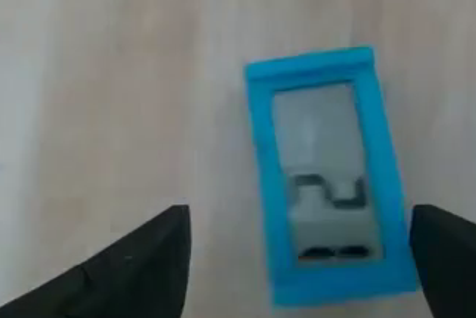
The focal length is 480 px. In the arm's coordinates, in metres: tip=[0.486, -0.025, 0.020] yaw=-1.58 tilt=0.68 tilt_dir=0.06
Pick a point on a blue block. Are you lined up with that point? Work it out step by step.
Blue block: pixel (328, 174)
Spot straight below the gripper: (298, 226)
Offset right in the image ≈ 0.008 m
Offset up in the image ≈ 0.013 m
Image right, in the arm's axes = (cos(yaw), sin(yaw)) = (cos(-1.58), sin(-1.58)) = (-0.009, -1.000)
Image up, in the arm's axes = (-sin(yaw), cos(yaw)) = (1.000, -0.009)
Move = offset right × image right + offset up × image up = 0.008 × (-0.009, -1.000) + 0.013 × (1.000, -0.009) = (0.013, -0.008) m
New position = tip + move = (0.486, -0.025) + (0.013, -0.008) = (0.499, -0.033) m
Distance to move = √(0.013² + (-0.008)²) = 0.015 m
Lined up (within 0.02 m)? 0.015 < 0.02, so yes
